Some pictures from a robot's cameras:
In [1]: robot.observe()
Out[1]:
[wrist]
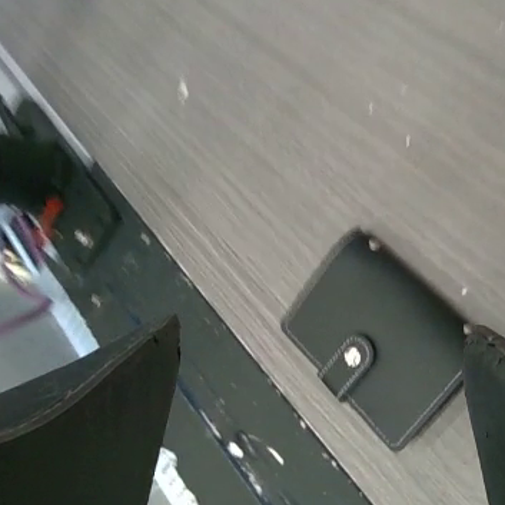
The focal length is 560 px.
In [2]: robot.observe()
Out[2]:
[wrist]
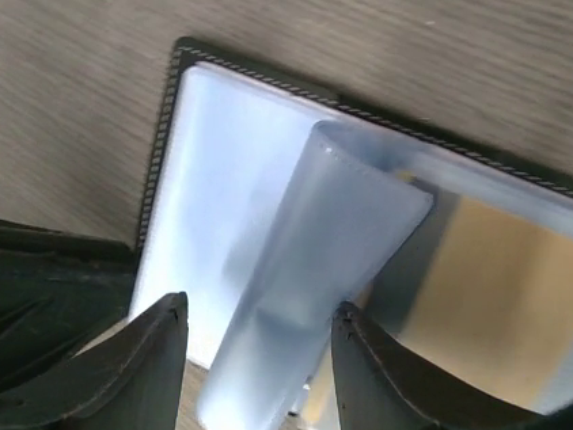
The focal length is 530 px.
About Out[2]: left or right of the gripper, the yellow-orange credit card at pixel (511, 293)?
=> right
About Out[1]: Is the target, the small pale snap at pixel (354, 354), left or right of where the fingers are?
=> right
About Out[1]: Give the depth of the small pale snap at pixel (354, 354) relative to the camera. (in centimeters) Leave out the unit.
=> 31.7
